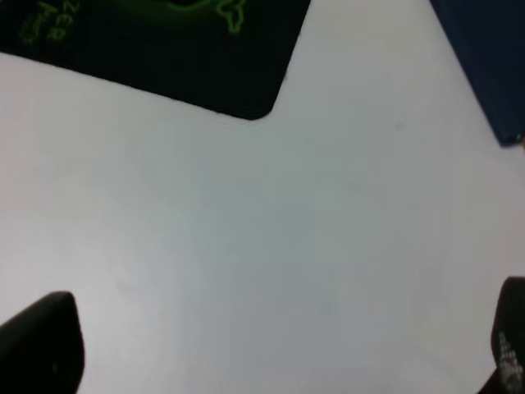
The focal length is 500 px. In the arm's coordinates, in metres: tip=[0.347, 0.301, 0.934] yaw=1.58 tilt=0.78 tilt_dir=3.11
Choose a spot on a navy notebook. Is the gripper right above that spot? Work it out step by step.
Navy notebook: at (486, 29)
Going straight down, the gripper lands at: (261, 366)
Gap right in the picture ≈ 0.174 m
Gap up in the picture ≈ 0.243 m
Picture right, in the arm's axes = (cos(yaw), sin(yaw)) = (cos(1.58), sin(1.58)) = (-0.009, 1.000)
Picture up, in the arm's axes = (-sin(yaw), cos(yaw)) = (-1.000, -0.009)
Move = gap right · picture right + gap up · picture up = 0.174 · (-0.009, 1.000) + 0.243 · (-1.000, -0.009) = (-0.245, 0.172) m
Target = tip + move = (0.347, 0.301) + (-0.245, 0.172) = (0.102, 0.473) m
Distance to move = √((-0.245)² + 0.172²) = 0.299 m
Lined up (within 0.02 m)? 0.299 ≥ 0.02, so no
